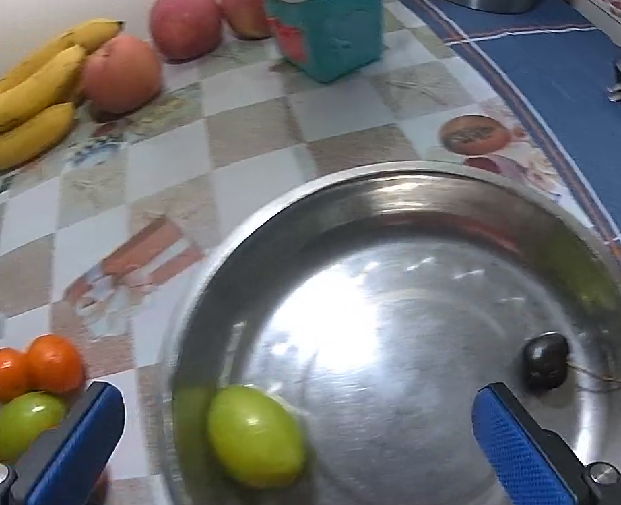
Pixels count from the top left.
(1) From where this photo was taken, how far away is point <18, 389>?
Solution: Close to 19.1cm.
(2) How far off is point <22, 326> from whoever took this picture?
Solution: Around 23.6cm.
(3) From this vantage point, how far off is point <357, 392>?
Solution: That's 19.1cm.
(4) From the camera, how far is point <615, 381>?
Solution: 15.4cm.
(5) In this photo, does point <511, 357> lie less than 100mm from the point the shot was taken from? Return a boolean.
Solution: false
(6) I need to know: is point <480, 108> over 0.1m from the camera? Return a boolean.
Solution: true
